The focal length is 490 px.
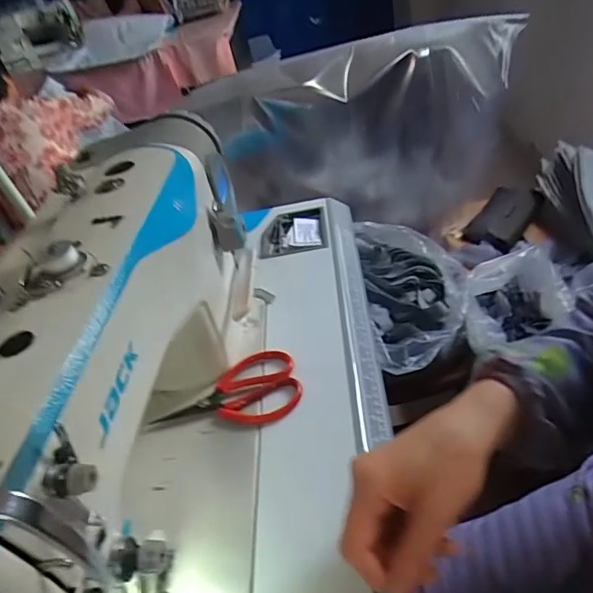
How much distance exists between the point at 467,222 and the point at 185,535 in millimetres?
1107

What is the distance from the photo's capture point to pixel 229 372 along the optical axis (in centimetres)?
54.0

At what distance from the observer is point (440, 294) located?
88.0 cm

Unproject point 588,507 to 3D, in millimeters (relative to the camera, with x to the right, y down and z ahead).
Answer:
(296, 214, 498)

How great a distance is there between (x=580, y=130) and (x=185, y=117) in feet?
4.04

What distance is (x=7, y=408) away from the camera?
0.816 feet

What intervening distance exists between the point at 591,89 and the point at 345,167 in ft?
2.42

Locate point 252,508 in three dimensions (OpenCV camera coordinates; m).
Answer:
(-0.038, 0.185, 0.429)

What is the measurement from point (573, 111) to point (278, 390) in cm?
129.1

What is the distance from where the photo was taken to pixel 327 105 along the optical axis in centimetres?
102.1

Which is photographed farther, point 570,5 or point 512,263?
point 570,5

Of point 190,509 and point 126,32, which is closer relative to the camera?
point 190,509

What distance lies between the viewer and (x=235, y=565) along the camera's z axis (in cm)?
39.3

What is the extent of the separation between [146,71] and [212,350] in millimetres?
1946

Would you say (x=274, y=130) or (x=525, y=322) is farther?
(x=274, y=130)

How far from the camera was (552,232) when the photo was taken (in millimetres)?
1141

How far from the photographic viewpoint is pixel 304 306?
749 mm

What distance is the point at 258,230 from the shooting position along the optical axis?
762mm

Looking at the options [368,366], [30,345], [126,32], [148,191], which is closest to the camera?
[30,345]

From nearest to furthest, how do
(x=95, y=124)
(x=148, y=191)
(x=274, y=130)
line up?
(x=148, y=191) < (x=274, y=130) < (x=95, y=124)

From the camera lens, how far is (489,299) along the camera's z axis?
938 millimetres

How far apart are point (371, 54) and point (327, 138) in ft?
0.96

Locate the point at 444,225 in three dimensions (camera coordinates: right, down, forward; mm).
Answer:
(395, -188, 1306)
